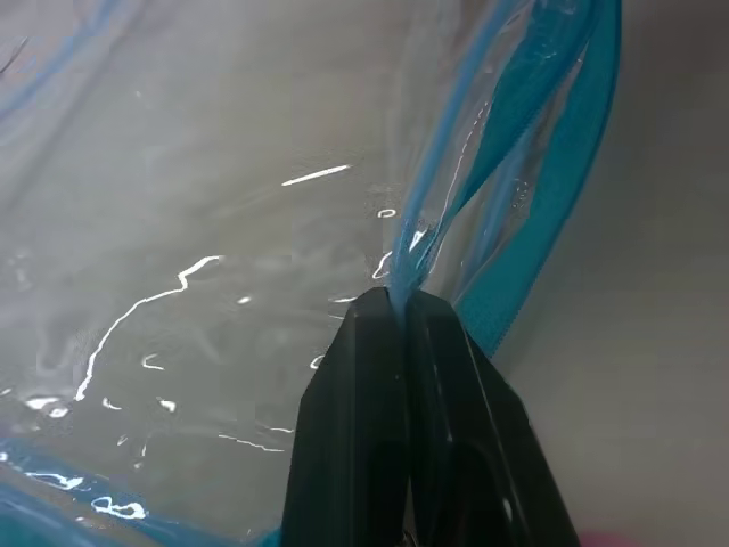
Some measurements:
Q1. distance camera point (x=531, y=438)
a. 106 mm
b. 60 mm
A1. b. 60 mm

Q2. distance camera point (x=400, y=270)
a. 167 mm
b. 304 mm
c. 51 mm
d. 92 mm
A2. d. 92 mm

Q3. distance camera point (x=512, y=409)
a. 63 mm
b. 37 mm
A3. a. 63 mm

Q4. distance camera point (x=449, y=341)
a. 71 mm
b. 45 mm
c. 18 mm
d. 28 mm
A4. a. 71 mm

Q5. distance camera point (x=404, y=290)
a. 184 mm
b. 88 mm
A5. b. 88 mm

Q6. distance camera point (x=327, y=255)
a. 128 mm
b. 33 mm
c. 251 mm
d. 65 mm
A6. a. 128 mm

